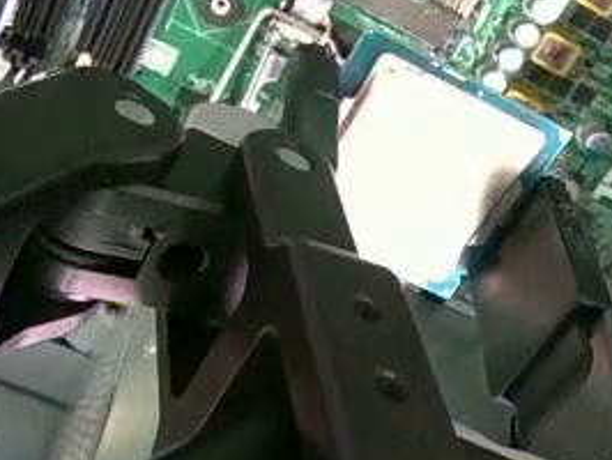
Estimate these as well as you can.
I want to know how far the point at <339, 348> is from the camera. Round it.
Depth: 8 cm.
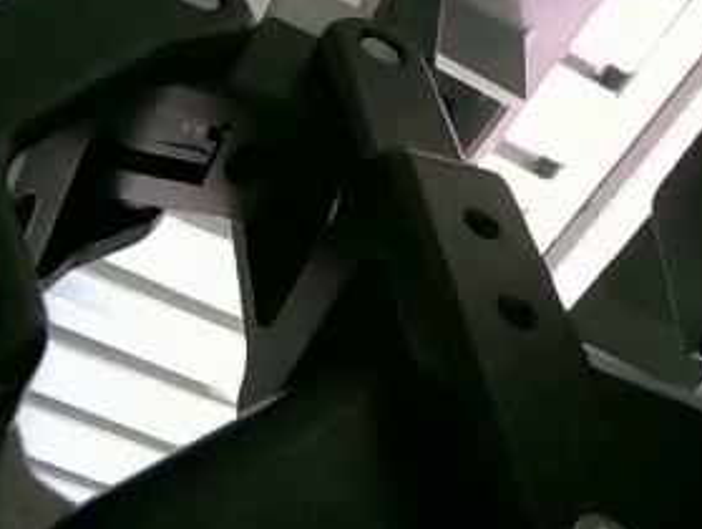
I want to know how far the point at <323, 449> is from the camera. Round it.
Depth: 7 cm.
